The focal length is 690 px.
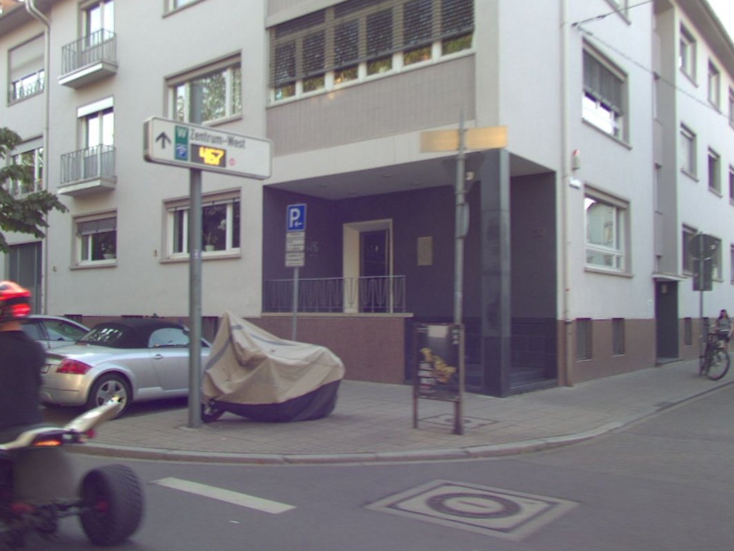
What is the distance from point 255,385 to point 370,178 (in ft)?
22.6

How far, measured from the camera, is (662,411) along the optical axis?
11133mm

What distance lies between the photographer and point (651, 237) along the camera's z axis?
1909 centimetres

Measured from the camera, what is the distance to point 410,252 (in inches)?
609

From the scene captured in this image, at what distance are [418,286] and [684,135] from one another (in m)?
12.8

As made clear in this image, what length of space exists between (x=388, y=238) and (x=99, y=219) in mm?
8157

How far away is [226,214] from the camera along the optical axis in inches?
611

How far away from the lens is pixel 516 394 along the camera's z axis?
472 inches

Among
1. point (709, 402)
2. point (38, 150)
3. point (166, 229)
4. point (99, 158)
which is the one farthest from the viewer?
point (38, 150)

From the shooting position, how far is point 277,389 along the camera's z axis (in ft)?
27.2

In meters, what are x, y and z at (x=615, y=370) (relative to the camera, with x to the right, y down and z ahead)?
(5.46, 2.07, 16.13)

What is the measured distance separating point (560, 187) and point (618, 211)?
458 cm

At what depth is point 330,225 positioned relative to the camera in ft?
54.4

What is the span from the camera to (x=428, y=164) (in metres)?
13.0

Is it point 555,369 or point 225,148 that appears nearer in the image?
point 225,148

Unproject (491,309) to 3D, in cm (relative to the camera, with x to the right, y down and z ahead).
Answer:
(248, 68, 1436)

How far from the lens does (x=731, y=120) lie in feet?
101

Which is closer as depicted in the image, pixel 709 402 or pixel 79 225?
pixel 709 402

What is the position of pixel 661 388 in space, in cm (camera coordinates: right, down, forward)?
(568, 215, 1424)

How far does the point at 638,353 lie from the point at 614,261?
90.0 inches

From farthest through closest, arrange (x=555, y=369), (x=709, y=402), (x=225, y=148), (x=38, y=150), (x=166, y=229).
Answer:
(x=38, y=150) → (x=166, y=229) → (x=555, y=369) → (x=709, y=402) → (x=225, y=148)

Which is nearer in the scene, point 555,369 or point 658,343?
point 555,369

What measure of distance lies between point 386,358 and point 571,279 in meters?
3.96
